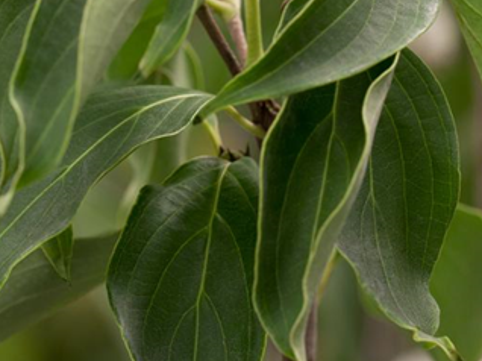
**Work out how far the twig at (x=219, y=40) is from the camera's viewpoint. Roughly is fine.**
29 centimetres

